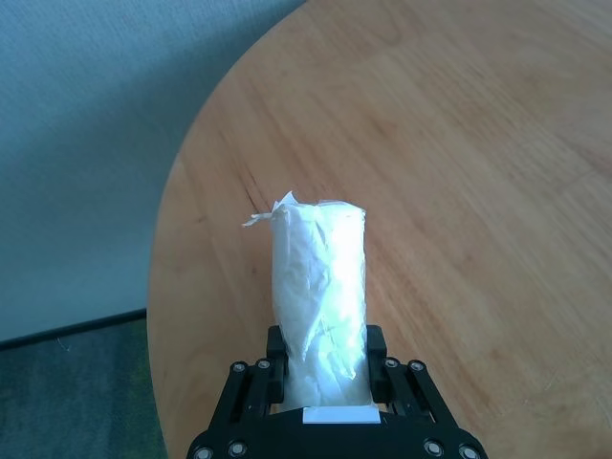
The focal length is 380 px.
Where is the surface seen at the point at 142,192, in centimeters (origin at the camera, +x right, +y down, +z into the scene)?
(-25.4, -6.5, 59.6)

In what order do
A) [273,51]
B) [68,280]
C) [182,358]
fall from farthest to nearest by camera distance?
[68,280], [273,51], [182,358]

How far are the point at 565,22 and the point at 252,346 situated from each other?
1.068 ft

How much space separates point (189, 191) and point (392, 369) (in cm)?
18.8

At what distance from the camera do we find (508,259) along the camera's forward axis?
0.21m

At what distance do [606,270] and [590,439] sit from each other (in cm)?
8.4

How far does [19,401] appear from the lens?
1009 millimetres

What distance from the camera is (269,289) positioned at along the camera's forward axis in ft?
0.72

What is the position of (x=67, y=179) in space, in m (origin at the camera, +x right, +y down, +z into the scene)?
(-0.340, -0.079, 0.540)

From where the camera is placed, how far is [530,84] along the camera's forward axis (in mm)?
260

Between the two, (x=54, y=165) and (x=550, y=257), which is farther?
(x=54, y=165)

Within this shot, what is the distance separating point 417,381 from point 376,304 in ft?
0.26

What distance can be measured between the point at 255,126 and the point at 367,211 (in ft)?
0.37

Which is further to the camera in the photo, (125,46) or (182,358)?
(125,46)

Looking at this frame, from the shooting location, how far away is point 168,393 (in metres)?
0.20

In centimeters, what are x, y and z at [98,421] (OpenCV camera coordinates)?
(-52.2, 48.1, 95.3)

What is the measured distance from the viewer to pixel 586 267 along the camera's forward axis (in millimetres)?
197

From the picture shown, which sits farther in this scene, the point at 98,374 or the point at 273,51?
the point at 98,374

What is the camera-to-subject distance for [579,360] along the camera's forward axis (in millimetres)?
178

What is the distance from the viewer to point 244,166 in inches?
10.49

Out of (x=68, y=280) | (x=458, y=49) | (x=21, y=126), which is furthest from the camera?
(x=68, y=280)

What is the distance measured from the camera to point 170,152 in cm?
53.4

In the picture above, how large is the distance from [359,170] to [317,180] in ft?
0.09
